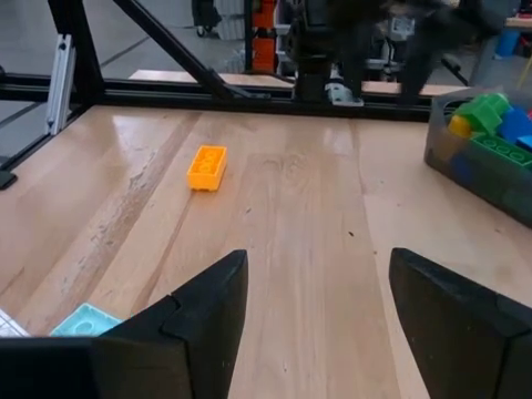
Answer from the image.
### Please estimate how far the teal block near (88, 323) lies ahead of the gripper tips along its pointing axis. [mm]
110

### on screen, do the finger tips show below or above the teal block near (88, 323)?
above

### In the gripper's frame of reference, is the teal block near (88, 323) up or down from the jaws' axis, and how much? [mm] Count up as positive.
-113

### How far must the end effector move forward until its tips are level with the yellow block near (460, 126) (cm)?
32.3

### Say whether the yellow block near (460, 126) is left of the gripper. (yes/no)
no

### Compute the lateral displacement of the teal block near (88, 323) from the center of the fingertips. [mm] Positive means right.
-149

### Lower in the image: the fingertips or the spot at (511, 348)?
the spot at (511, 348)

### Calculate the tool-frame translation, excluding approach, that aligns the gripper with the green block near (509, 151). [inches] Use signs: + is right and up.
[9.0, -1.0]

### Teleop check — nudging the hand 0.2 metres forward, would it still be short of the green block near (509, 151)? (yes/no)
yes

